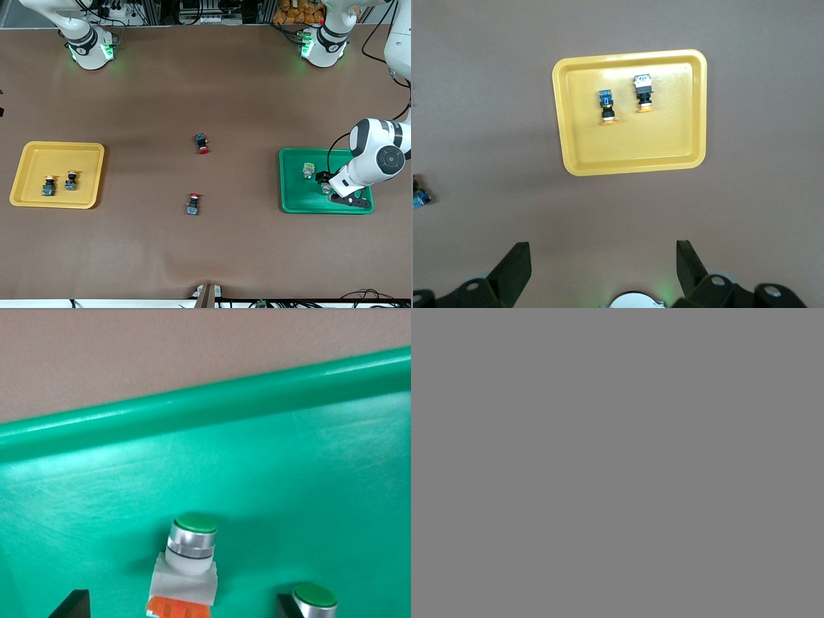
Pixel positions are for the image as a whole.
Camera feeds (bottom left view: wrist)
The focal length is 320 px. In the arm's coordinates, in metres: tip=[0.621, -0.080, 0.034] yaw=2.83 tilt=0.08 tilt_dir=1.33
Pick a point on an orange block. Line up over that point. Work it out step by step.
Orange block: at (179, 613)
Going straight down, the gripper lands at: (184, 601)
Gap right in the image ≈ -0.002 m
Gap up in the image ≈ -0.007 m
Image right, in the arm's axes = (cos(yaw), sin(yaw)) = (cos(2.83), sin(2.83)) = (-0.952, 0.307)
Image up, in the arm's axes = (-sin(yaw), cos(yaw)) = (-0.307, -0.952)
Move = gap right × image right + gap up × image up = -0.002 × (-0.952, 0.307) + (-0.007) × (-0.307, -0.952) = (0.004, 0.006) m
New position = tip + move = (0.621, -0.080) + (0.004, 0.006) = (0.625, -0.074) m
Length of the move = √(0.004² + 0.006²) = 0.007 m
Lined up to begin with (within 0.02 m)? 0.007 < 0.02, so yes
